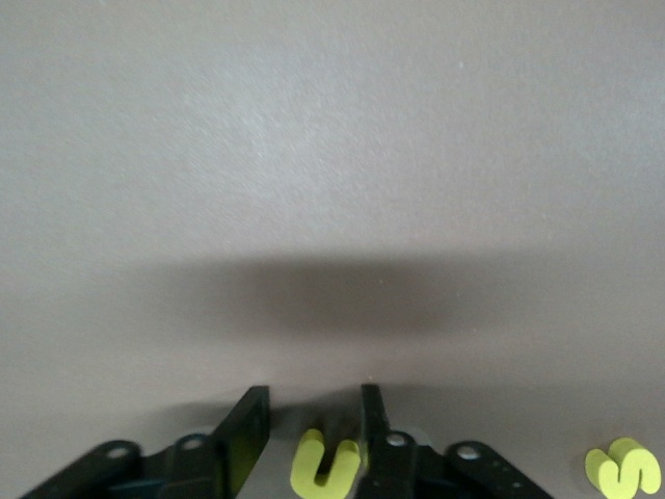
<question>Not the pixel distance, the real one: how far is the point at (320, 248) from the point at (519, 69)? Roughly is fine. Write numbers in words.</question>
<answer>Ten centimetres.</answer>
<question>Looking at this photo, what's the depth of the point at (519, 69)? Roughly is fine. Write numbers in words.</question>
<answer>Fifteen centimetres.</answer>
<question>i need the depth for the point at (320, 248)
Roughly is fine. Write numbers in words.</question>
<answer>Fifteen centimetres.</answer>
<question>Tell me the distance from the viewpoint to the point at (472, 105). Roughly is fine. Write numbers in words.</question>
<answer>Fifteen centimetres.</answer>
